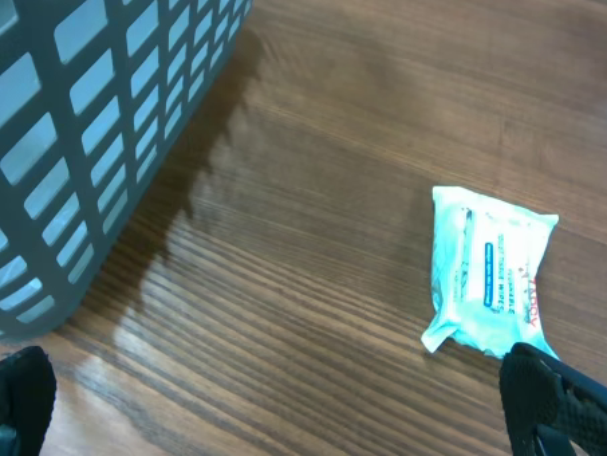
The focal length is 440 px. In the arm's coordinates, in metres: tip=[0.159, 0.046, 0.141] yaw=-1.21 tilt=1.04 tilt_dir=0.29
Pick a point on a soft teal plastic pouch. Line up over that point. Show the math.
Soft teal plastic pouch: pixel (489, 271)
Where the gripper would land: (239, 443)
Offset right in the image ≈ 0.141 m
Offset up in the image ≈ 0.090 m
Image right, in the arm's axes = (cos(yaw), sin(yaw)) = (cos(-1.21), sin(-1.21)) = (0.353, -0.936)
Image up, in the arm's axes = (-sin(yaw), cos(yaw)) = (0.936, 0.353)
Move = offset right · image right + offset up · image up = 0.141 · (0.353, -0.936) + 0.090 · (0.936, 0.353) = (0.134, -0.100) m
Target = tip + move = (0.159, 0.046) + (0.134, -0.100) = (0.293, -0.054) m
Distance to move = √(0.134² + (-0.100)²) = 0.167 m
Lined up before the move (within 0.02 m)? 0.167 ≥ 0.02, so no
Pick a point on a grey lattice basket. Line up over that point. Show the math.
Grey lattice basket: pixel (50, 121)
Where the gripper would land: (239, 443)
Offset right in the image ≈ -0.075 m
Offset up in the image ≈ 0.080 m
Image right, in the arm's axes = (cos(yaw), sin(yaw)) = (cos(-1.21), sin(-1.21)) = (0.353, -0.936)
Image up, in the arm's axes = (-sin(yaw), cos(yaw)) = (0.936, 0.353)
Move = offset right · image right + offset up · image up = -0.075 · (0.353, -0.936) + 0.080 · (0.936, 0.353) = (0.048, 0.098) m
Target = tip + move = (0.159, 0.046) + (0.048, 0.098) = (0.207, 0.144) m
Distance to move = √(0.048² + 0.098²) = 0.109 m
Lined up before the move (within 0.02 m)? 0.109 ≥ 0.02, so no
